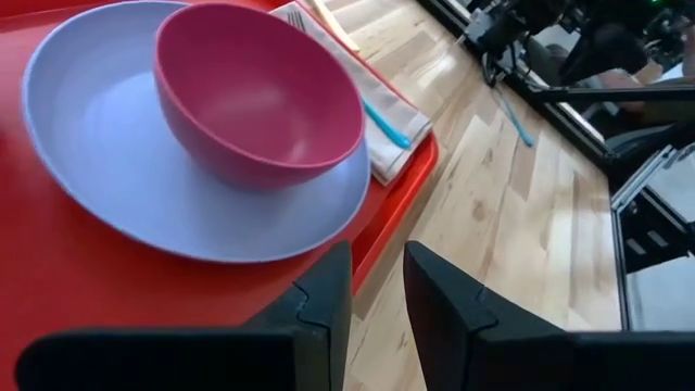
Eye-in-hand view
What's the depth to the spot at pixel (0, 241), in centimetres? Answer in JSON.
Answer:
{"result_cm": 19.4}
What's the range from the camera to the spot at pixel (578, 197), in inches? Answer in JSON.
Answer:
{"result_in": 23.9}
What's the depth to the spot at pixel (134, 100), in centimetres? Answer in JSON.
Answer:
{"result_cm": 27.5}
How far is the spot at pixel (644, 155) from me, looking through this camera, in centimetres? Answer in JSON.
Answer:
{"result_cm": 67.5}
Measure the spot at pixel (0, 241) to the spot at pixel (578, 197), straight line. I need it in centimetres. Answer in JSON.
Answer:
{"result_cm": 72.3}
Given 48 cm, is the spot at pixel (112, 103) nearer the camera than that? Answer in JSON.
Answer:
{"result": true}
